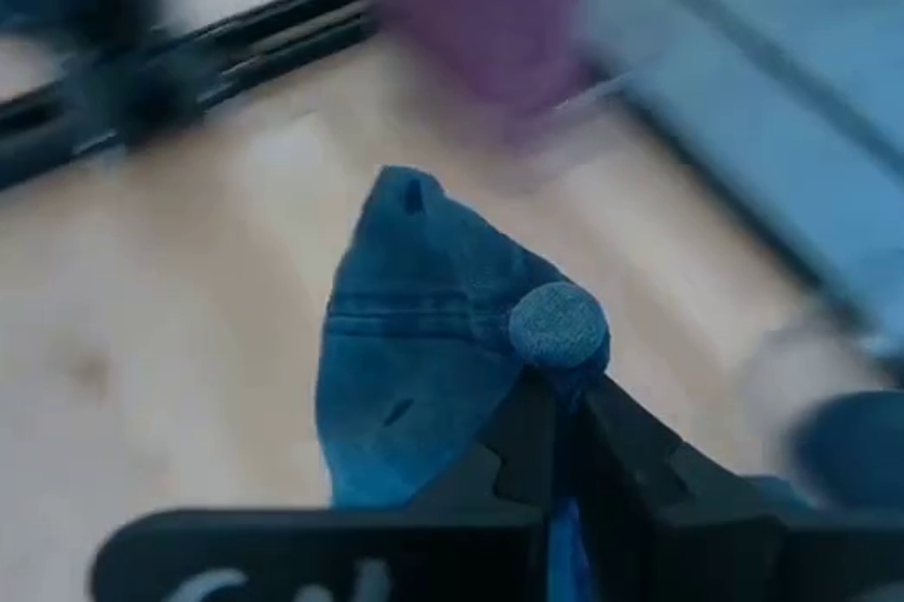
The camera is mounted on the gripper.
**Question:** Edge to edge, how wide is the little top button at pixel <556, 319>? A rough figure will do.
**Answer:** ~2 centimetres

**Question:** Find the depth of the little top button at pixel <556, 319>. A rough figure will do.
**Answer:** ~10 centimetres

